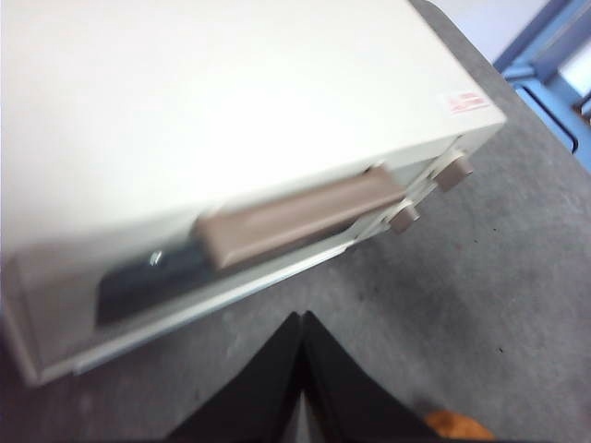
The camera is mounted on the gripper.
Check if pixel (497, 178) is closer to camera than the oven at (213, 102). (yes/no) No.
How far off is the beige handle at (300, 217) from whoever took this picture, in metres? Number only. 0.223
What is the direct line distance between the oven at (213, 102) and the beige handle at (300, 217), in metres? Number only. 0.076
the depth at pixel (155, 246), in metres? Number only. 0.207
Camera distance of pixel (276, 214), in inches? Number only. 8.6
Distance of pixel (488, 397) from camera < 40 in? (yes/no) Yes.
